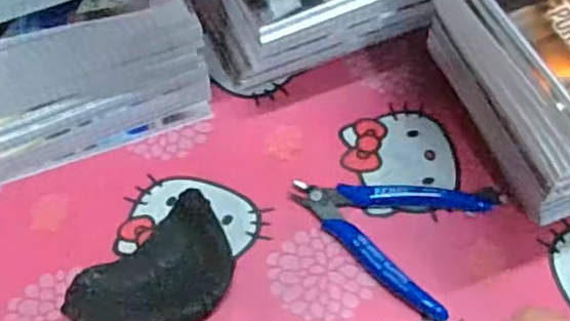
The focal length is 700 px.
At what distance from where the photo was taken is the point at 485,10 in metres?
0.330

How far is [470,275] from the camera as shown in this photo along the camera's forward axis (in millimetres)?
432

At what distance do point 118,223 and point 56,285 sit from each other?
5.5cm

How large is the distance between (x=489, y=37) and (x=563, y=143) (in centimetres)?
6.3

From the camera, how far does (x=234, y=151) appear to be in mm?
486

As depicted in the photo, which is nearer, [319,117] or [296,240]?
[296,240]

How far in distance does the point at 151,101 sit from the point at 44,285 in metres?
0.139

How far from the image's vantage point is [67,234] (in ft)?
1.495

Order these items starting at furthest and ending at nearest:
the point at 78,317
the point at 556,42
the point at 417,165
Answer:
1. the point at 417,165
2. the point at 78,317
3. the point at 556,42

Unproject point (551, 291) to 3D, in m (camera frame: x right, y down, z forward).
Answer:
(0.159, 0.079, 0.417)

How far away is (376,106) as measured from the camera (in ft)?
1.627

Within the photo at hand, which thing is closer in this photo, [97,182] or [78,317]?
[78,317]

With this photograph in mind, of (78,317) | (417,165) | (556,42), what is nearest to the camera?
(556,42)

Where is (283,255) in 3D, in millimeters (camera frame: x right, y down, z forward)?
(-1, 60, 439)

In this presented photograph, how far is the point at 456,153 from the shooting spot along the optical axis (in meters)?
0.472

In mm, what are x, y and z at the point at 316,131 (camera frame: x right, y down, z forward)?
(22, -20, 490)

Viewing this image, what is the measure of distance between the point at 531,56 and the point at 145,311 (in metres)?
0.258

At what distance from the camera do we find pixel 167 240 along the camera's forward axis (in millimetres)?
429

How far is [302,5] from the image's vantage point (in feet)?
1.403

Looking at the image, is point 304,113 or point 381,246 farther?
point 304,113

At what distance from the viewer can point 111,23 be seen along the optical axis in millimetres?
417

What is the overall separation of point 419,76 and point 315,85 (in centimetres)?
7.5

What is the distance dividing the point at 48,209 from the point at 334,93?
0.698ft
